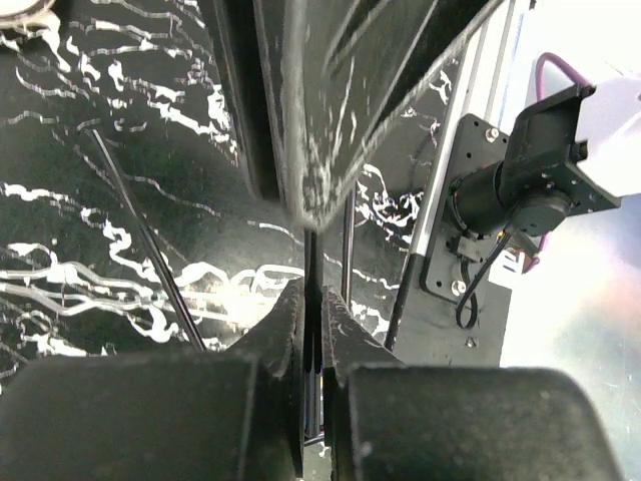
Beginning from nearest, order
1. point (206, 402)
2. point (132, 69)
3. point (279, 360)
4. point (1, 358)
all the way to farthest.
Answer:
point (206, 402) → point (279, 360) → point (1, 358) → point (132, 69)

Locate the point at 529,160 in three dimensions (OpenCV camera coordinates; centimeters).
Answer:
(14.6, -5.9, 27.3)

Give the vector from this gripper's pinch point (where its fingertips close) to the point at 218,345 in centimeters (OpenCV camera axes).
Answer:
(-7.6, 5.7, 14.7)

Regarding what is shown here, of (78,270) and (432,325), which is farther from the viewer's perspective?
(432,325)

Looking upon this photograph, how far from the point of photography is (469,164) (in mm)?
399

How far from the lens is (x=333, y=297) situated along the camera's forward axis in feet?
0.42

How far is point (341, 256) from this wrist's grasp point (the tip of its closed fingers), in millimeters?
195

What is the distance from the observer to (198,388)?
34 millimetres

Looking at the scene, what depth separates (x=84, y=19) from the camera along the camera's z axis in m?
0.30

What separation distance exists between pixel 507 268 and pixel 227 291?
11.28 inches

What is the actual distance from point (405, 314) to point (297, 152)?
298mm

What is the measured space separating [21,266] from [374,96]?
0.28 metres

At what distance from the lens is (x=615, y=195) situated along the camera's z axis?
0.838ft

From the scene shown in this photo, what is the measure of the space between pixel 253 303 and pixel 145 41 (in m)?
0.23

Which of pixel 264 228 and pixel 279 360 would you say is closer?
pixel 279 360

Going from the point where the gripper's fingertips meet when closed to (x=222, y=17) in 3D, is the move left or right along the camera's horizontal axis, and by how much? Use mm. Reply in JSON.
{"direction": "left", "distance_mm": 18}

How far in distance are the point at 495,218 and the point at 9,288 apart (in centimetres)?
37.3

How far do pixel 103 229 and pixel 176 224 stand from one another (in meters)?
0.05

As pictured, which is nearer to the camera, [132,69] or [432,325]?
[132,69]

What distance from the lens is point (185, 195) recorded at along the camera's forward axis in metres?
0.30

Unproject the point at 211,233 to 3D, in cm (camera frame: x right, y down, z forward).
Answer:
(-8.7, -0.8, 30.8)

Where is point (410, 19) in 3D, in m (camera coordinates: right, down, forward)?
(0.018, -0.047, 0.081)

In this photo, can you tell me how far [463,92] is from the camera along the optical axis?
0.43 m

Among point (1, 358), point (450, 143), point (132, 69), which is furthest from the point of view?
point (450, 143)

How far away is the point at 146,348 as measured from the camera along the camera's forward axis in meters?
0.28

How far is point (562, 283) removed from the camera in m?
0.43

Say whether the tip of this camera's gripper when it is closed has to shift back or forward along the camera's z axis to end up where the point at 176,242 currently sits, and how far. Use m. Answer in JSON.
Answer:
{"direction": "forward", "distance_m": 0.148}
